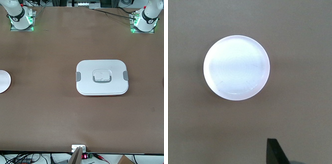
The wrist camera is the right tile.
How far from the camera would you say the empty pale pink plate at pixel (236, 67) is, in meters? I'd estimate 0.545 m.
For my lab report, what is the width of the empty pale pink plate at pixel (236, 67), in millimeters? Probably around 184 mm.
